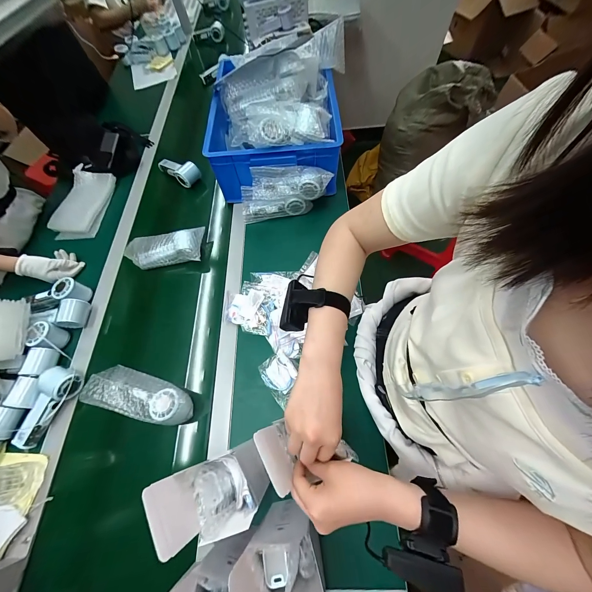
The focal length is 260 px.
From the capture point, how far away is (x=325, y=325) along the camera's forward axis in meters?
0.315

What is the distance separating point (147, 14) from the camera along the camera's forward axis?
4.025 feet

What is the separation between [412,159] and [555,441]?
1530 millimetres

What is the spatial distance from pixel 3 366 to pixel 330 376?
0.732 m

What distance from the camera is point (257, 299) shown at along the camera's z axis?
610 millimetres

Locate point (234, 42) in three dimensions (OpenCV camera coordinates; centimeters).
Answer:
(-27.3, -112.9, 113.8)

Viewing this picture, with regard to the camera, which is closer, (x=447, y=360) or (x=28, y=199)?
(x=447, y=360)

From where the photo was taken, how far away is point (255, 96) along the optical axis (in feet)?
2.079

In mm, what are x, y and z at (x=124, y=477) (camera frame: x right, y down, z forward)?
(-516, 545, 768)

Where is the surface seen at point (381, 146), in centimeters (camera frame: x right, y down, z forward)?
(46.9, -81.6, 139.7)

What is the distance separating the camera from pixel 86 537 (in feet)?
2.190

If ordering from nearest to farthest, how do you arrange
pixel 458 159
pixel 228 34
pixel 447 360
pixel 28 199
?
pixel 458 159 < pixel 447 360 < pixel 28 199 < pixel 228 34

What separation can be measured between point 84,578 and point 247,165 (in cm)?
109.2

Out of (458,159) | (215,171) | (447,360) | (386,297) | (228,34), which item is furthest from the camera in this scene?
(228,34)

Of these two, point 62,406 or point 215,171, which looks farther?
point 215,171

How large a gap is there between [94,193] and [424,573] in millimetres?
1121

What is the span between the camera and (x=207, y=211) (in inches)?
38.65

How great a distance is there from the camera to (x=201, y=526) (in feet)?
1.009

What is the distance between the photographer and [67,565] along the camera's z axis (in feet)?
2.036

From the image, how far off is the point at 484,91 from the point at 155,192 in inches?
59.29

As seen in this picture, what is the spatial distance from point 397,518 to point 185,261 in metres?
0.656

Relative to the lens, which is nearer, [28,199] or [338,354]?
[338,354]

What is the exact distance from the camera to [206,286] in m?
0.674
